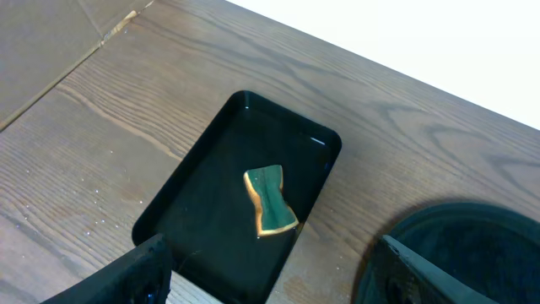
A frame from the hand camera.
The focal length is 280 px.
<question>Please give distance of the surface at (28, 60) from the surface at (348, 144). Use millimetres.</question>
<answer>531 millimetres.</answer>
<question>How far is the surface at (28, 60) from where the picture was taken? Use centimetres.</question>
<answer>43.2 centimetres.</answer>
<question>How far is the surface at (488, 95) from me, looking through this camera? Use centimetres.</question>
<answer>46.4 centimetres.</answer>
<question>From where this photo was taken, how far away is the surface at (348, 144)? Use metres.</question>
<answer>0.447 metres.</answer>
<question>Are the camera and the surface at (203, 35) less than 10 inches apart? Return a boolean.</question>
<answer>False</answer>
